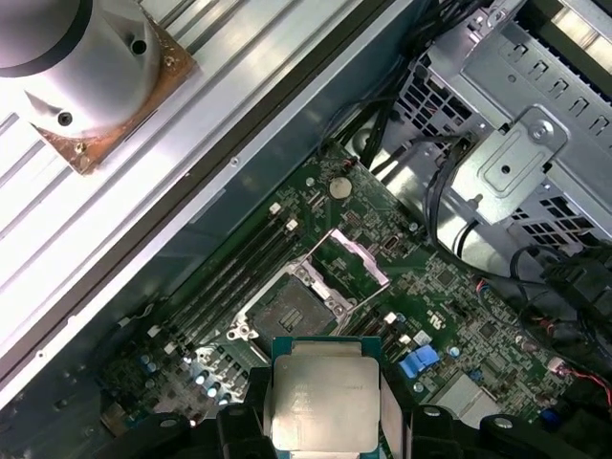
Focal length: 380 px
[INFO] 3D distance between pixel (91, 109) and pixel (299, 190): 19.6 cm.
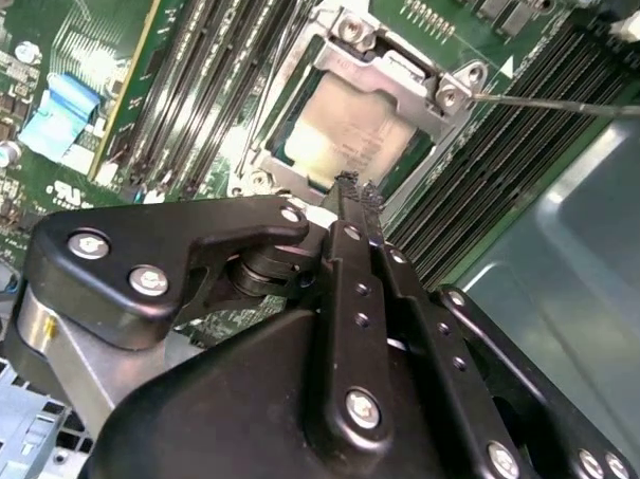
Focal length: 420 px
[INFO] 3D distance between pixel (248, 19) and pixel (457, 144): 9.6 cm.
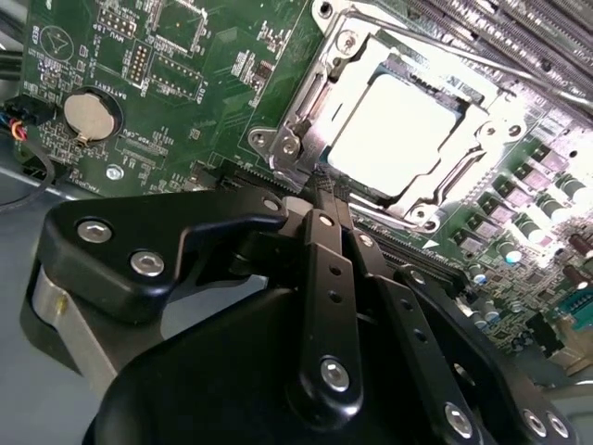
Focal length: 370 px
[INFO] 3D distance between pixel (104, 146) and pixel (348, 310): 13.7 cm.
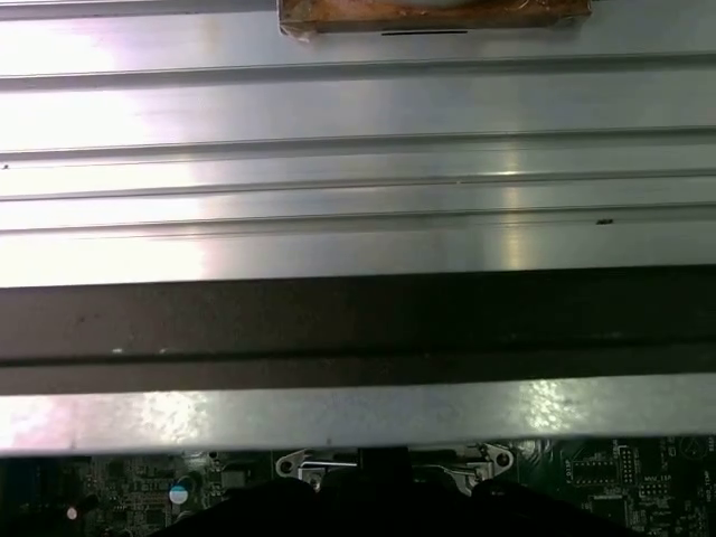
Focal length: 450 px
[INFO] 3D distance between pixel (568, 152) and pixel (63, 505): 29.4 cm.
